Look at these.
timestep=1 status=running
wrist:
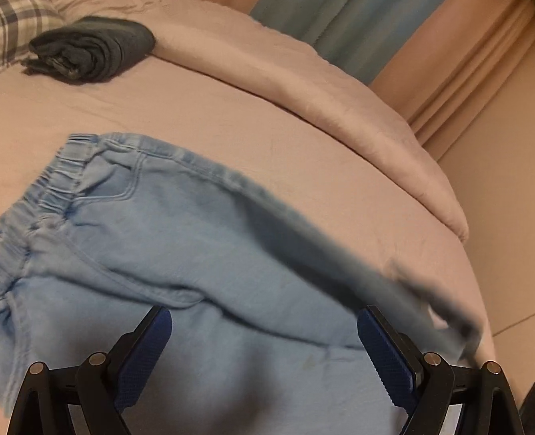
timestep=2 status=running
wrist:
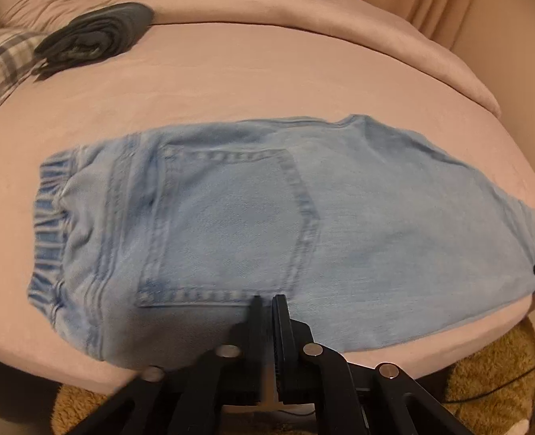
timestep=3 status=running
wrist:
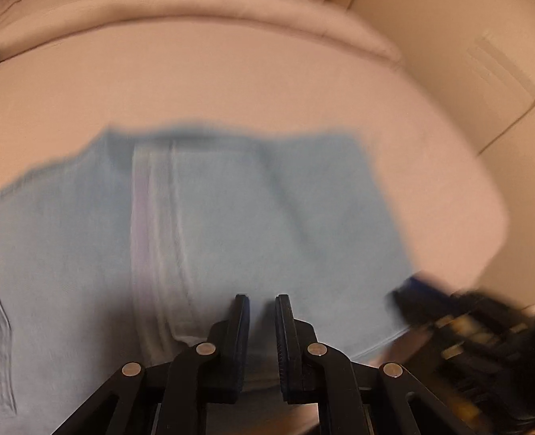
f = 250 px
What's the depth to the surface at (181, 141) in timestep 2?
140mm
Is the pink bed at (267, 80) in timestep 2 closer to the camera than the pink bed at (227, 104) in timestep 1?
yes
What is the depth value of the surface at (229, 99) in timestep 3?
241mm
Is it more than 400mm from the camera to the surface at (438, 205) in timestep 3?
no
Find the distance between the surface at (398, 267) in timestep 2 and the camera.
153mm
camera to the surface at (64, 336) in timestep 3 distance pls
84mm
